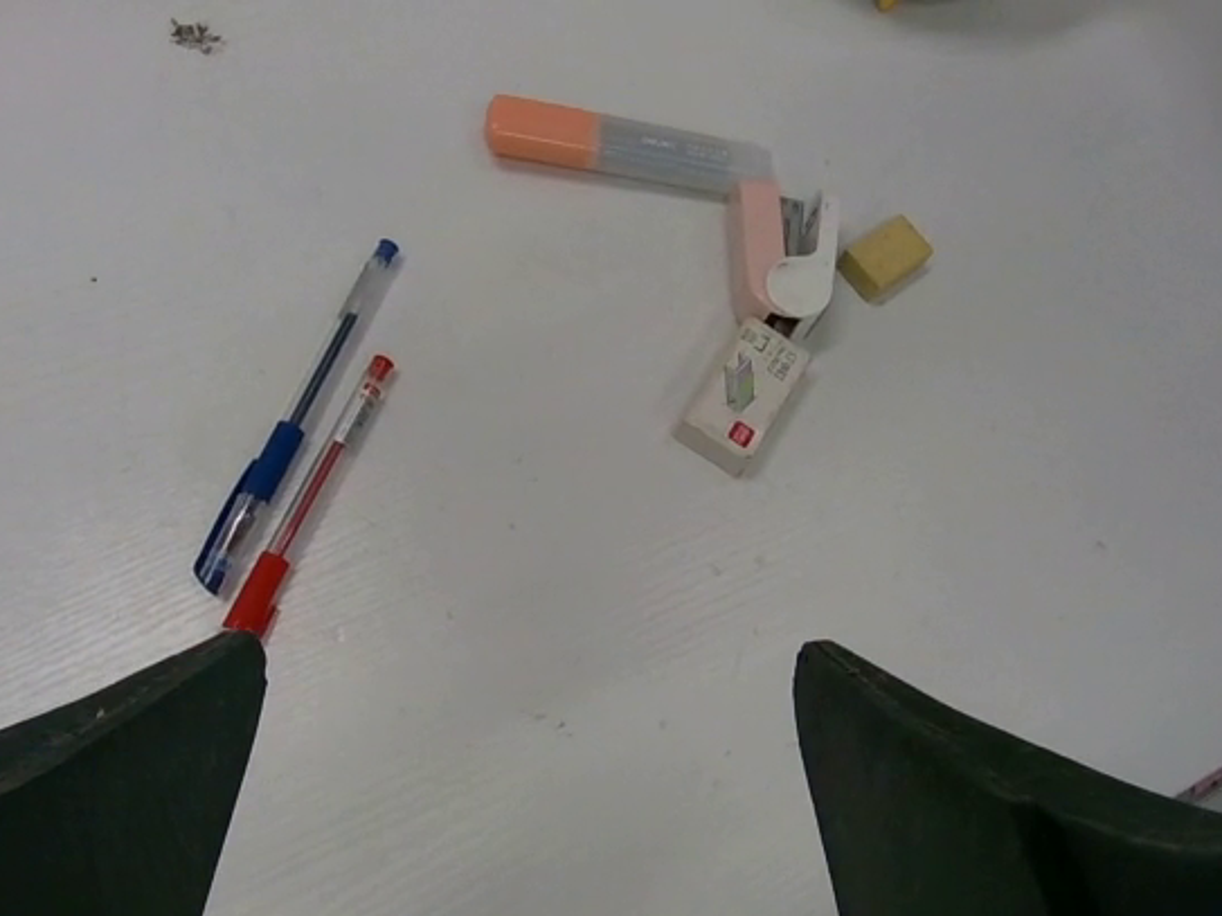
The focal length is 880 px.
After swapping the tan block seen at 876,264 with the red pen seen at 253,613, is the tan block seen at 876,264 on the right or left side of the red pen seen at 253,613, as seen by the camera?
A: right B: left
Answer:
B
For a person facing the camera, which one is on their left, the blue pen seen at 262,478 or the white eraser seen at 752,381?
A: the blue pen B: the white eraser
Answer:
B
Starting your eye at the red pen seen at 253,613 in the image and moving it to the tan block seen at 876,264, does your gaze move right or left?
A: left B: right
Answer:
B
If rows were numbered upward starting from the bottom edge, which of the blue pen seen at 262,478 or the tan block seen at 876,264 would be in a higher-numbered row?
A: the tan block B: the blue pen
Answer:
A
